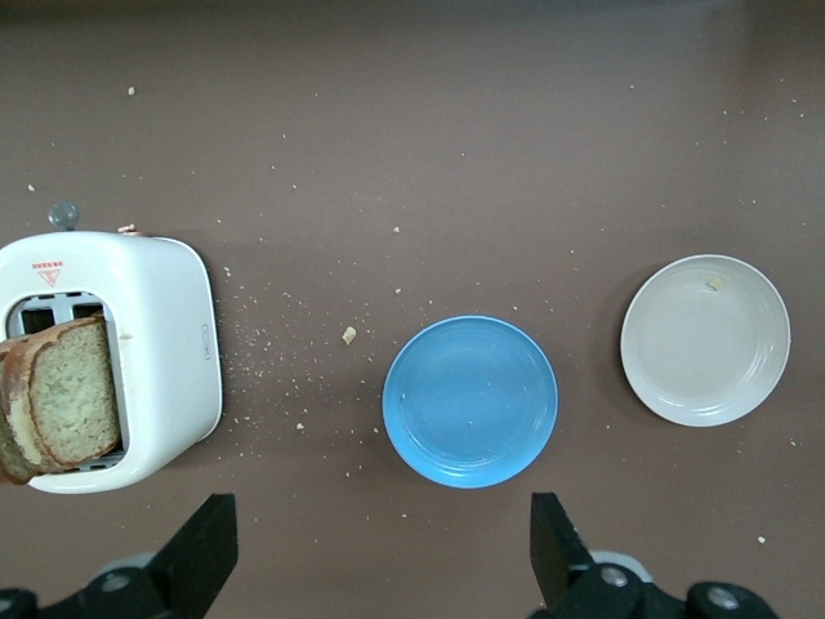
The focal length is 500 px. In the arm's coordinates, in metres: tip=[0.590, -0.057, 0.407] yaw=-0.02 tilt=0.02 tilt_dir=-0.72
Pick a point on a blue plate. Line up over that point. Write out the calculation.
Blue plate: at (471, 393)
Going straight down, the gripper lands at: (403, 333)
Offset right in the picture ≈ 0.076 m
Offset up in the picture ≈ -0.071 m
Picture right, in the arm's axes = (cos(yaw), sin(yaw)) = (cos(-0.02), sin(-0.02)) = (1.000, -0.020)
Picture up, in the arm's axes = (-sin(yaw), cos(yaw)) = (0.020, 1.000)
Move = offset right · picture right + offset up · picture up = 0.076 · (1.000, -0.020) + (-0.071) · (0.020, 1.000) = (0.075, -0.073) m
Target = tip + move = (0.590, -0.057) + (0.075, -0.073) = (0.665, -0.130) m
Length of the move = √(0.075² + (-0.073)²) = 0.105 m
Lined up before the move (within 0.02 m)? 0.105 ≥ 0.02, so no
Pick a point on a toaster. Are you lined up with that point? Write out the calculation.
Toaster: at (147, 283)
Going straight down, the gripper lands at: (403, 333)
Offset right in the picture ≈ -0.216 m
Offset up in the picture ≈ 0.067 m
Picture right, in the arm's axes = (cos(yaw), sin(yaw)) = (cos(-0.02), sin(-0.02)) = (1.000, -0.020)
Picture up, in the arm's axes = (-sin(yaw), cos(yaw)) = (0.020, 1.000)
Move = offset right · picture right + offset up · picture up = -0.216 · (1.000, -0.020) + 0.067 · (0.020, 1.000) = (-0.215, 0.071) m
Target = tip + move = (0.590, -0.057) + (-0.215, 0.071) = (0.375, 0.014) m
Length of the move = √((-0.215)² + 0.071²) = 0.226 m
Lined up (within 0.02 m)? 0.226 ≥ 0.02, so no
